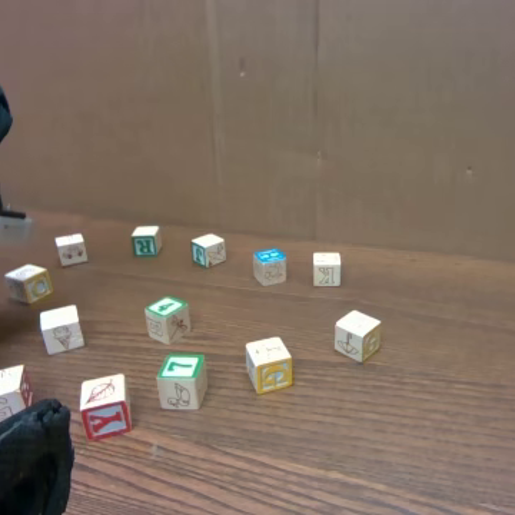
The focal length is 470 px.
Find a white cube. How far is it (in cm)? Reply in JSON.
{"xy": [356, 334], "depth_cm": 39.5}
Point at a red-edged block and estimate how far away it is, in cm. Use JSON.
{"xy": [106, 422], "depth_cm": 32.2}
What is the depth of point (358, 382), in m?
0.38
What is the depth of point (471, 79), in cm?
51.6
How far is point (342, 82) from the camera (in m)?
0.56
